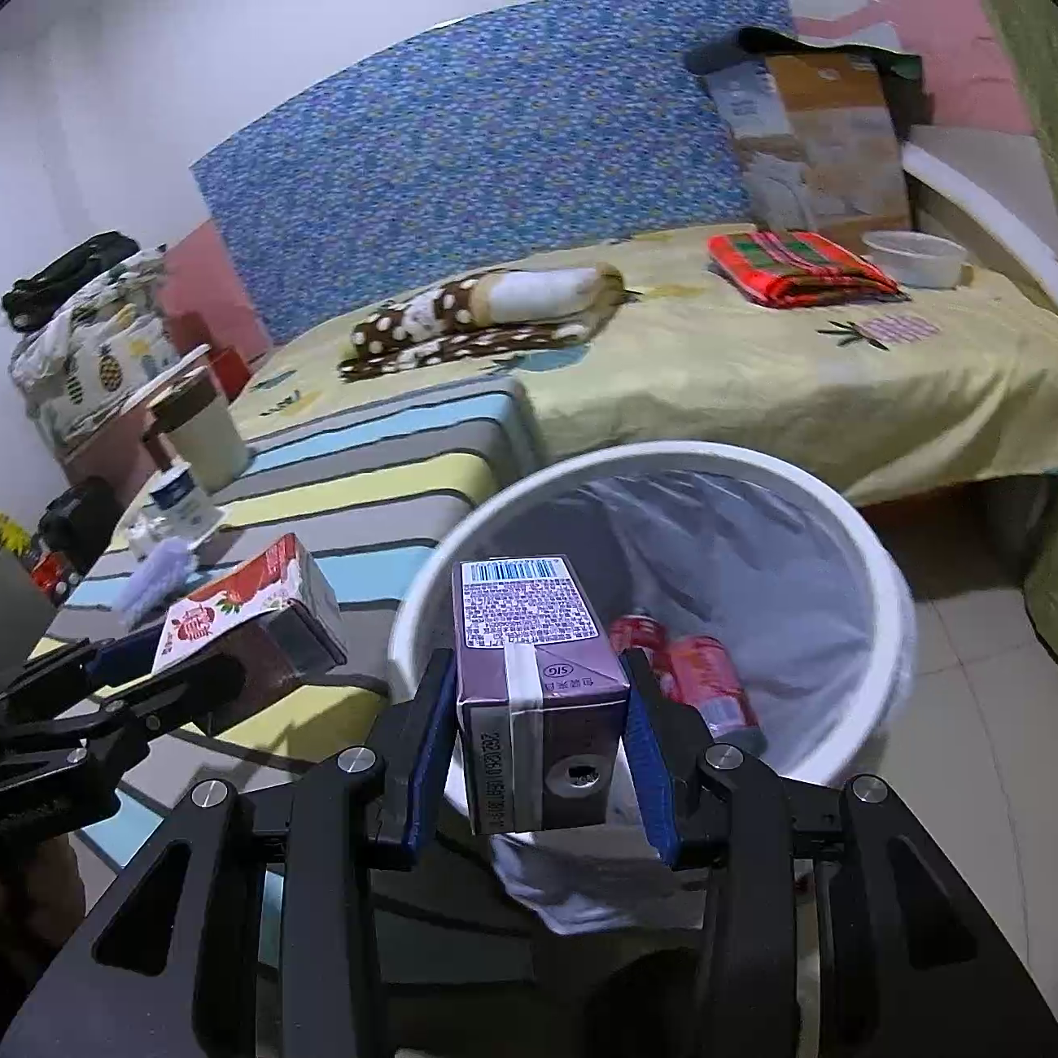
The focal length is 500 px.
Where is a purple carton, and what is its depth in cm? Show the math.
Pixel: (542, 681)
Edges: (457, 697), (628, 690)
Size in pixels = √((628 − 457)² + (697 − 690)²) = 171 px
Physical size ≈ 3.6 cm
Distance from the camera = focal length × physical size / size in pixels = 500 × 3.6 / 171 = 10.5 cm
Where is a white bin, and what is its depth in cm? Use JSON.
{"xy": [605, 509], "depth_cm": 32.5}
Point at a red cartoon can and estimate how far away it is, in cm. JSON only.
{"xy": [705, 674], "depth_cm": 28.0}
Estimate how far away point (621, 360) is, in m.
0.614
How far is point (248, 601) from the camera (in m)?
0.164
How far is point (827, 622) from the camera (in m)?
0.219
